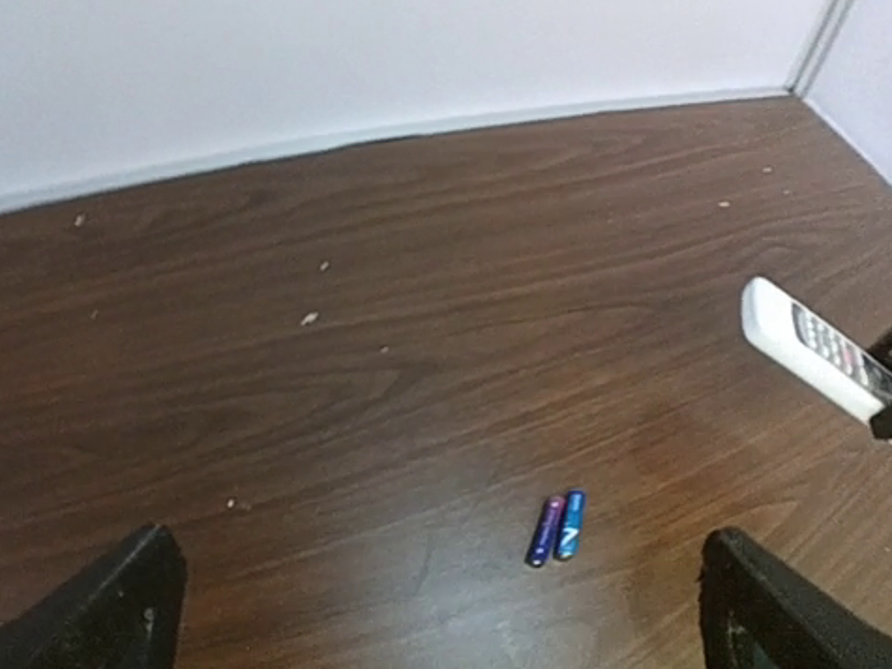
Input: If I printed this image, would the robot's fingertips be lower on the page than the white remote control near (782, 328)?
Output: Yes.
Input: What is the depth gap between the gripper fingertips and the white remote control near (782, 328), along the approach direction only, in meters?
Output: 0.195 meters.
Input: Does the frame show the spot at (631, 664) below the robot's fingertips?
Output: Yes.
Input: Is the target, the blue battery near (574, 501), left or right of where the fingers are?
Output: Right.
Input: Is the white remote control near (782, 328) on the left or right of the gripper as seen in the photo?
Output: Right.
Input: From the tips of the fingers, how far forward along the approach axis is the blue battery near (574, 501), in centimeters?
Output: 19.2 centimeters.
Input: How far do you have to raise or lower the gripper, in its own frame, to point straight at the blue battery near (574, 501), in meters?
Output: Down by 0.195 meters.
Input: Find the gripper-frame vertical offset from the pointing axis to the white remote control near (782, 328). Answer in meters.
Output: Down by 0.078 meters.
